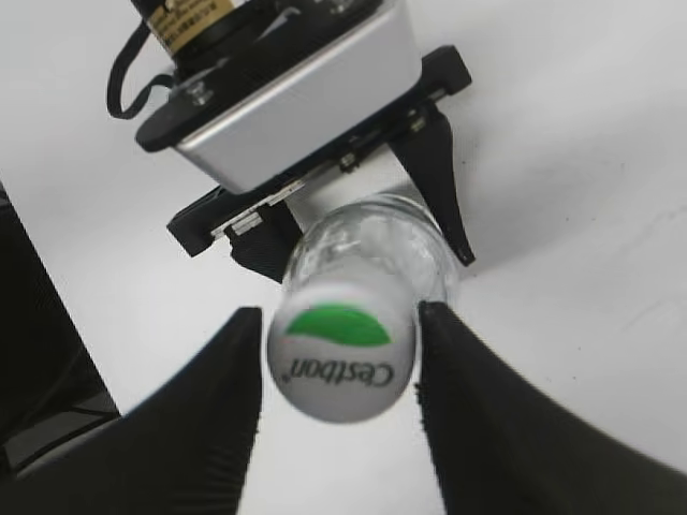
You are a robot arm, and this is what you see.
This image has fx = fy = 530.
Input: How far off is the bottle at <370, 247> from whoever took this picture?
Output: Roughly 0.154 metres.
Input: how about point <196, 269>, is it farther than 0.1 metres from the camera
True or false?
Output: True.
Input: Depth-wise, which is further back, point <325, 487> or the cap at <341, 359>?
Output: Point <325, 487>.
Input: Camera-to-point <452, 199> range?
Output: Roughly 0.224 metres.
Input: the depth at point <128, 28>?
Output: Roughly 0.292 metres.
